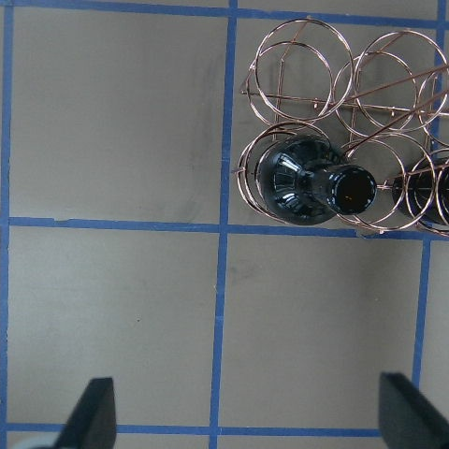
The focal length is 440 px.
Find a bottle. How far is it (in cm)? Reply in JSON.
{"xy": [308, 182], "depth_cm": 30.0}
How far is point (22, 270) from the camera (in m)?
0.489
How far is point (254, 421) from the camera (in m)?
0.510
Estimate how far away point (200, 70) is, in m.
0.480
